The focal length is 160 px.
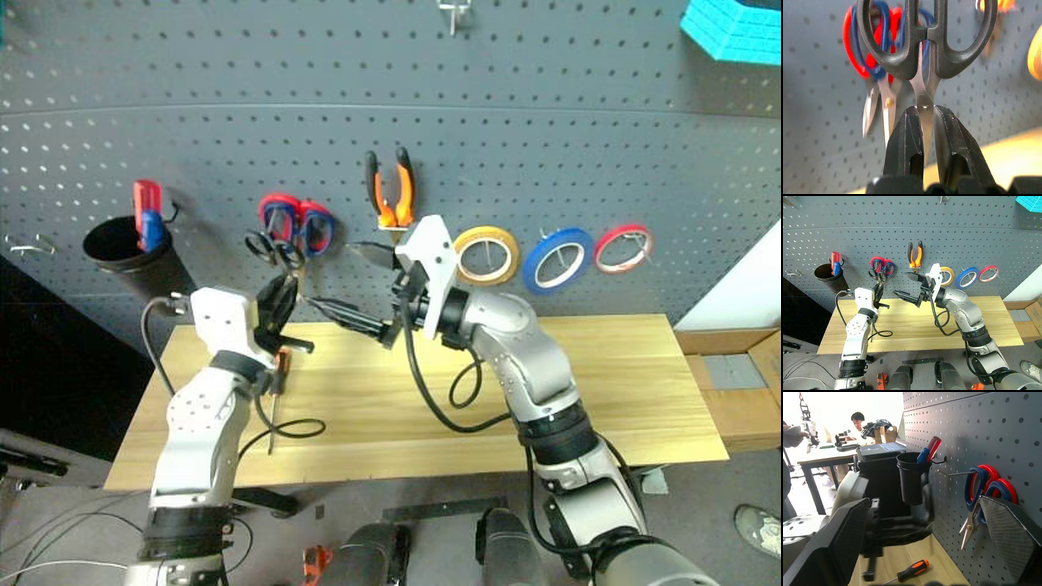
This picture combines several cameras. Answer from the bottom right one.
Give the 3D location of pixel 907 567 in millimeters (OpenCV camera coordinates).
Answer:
(-7, 205, 414)

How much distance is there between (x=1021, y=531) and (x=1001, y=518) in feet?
0.048

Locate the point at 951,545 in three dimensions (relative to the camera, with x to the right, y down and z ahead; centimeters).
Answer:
(10.6, 15.0, 41.5)

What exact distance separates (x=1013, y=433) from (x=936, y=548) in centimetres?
36.8

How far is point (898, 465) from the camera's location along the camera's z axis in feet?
1.178

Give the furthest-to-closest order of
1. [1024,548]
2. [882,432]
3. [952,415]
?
1. [882,432]
2. [952,415]
3. [1024,548]

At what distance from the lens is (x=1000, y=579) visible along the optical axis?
26.4 cm

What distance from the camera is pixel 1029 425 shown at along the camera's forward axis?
6.89 inches

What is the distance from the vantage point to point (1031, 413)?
17.0 cm

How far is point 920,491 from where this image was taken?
375 mm

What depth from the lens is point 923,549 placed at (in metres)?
0.468

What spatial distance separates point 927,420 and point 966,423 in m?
0.159

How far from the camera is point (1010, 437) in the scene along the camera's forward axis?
0.199 meters

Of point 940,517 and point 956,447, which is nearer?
point 956,447

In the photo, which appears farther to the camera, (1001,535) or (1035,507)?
(1035,507)

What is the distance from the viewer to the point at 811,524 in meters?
0.208

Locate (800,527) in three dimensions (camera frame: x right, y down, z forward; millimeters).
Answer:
(-144, 50, 204)

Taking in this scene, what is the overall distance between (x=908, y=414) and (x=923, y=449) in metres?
0.271

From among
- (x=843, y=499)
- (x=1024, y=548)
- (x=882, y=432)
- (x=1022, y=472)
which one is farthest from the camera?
(x=882, y=432)

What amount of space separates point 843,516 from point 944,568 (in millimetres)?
396

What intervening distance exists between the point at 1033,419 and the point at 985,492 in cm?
10.3

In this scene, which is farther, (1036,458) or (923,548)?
(923,548)

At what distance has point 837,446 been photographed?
1354mm
